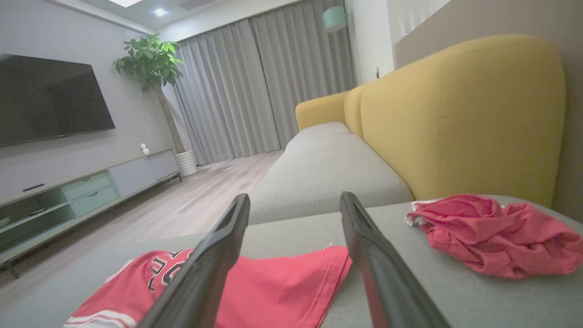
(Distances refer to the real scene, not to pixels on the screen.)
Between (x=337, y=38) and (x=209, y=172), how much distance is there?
282.5 cm

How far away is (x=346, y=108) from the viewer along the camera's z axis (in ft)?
7.382

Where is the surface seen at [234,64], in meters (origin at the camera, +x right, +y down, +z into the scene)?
(-0.936, -1.942, 3.673)

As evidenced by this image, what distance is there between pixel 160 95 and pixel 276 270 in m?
3.768

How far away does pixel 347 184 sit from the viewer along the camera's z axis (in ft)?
2.311

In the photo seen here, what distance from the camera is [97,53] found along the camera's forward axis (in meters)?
2.559

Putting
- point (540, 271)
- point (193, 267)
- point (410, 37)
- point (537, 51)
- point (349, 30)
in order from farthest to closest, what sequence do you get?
point (349, 30) → point (410, 37) → point (537, 51) → point (540, 271) → point (193, 267)

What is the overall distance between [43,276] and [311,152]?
1870 mm

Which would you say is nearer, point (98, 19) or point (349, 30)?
point (98, 19)

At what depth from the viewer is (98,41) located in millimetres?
2585

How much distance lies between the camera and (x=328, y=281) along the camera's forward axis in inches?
10.69

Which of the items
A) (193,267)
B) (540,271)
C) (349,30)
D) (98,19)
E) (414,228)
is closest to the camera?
(193,267)

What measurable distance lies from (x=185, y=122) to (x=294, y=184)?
13.164ft

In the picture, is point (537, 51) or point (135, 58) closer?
point (537, 51)

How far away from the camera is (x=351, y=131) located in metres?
2.057

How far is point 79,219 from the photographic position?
6.043 feet

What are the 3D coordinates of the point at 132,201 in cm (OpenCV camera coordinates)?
(-197.6, 24.2, 275.4)

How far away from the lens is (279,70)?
3.631 m

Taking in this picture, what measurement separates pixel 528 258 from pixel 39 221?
259.3cm

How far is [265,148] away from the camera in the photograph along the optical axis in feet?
13.384

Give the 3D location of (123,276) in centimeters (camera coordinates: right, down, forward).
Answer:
(-28.0, 15.9, 36.4)

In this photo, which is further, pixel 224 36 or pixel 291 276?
pixel 224 36

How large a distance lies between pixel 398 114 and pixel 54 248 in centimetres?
269.0
